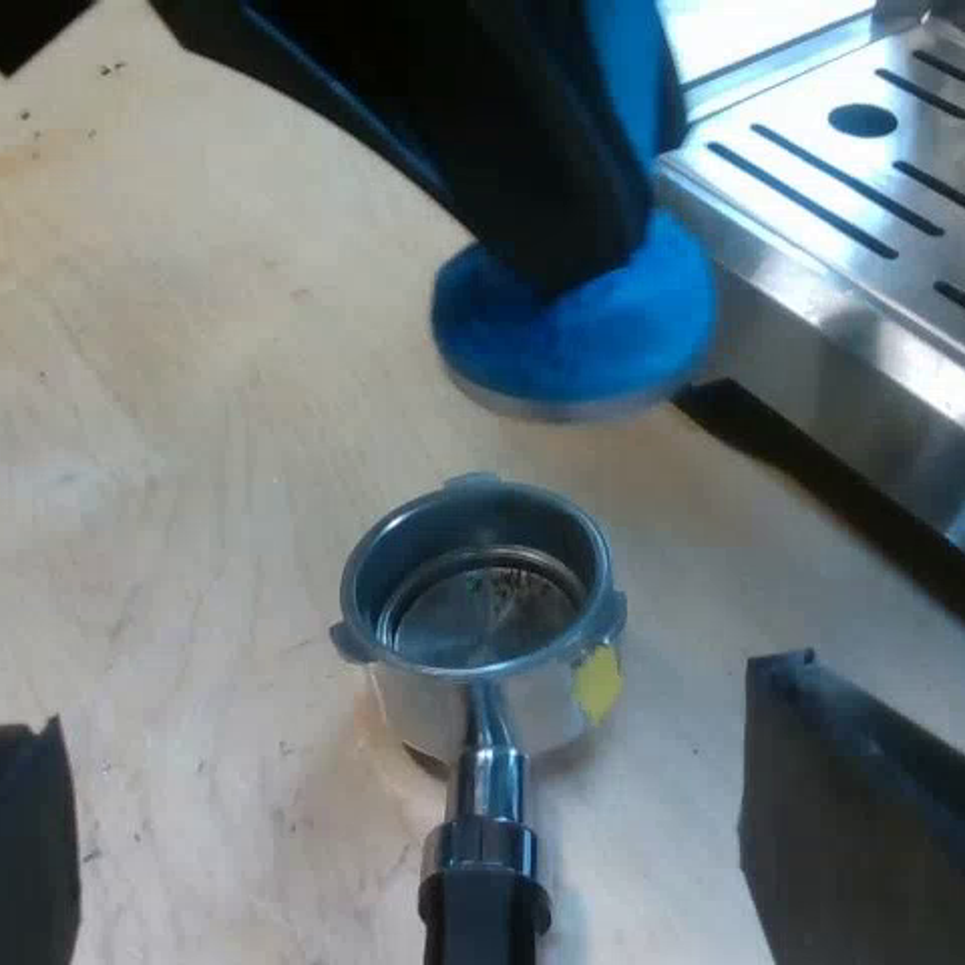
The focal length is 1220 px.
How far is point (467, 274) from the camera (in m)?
0.221
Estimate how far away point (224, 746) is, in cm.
28.9
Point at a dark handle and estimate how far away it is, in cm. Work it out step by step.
Location: (483, 915)
Edge pixels: (423, 916), (549, 916)
Apparent span = 549 − 423 = 126 px
Real span ≈ 2.4 cm
Distance = focal length × real span ÷ apparent span = 1220 × 2.4 ÷ 126 = 23.2 cm
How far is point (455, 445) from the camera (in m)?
0.350
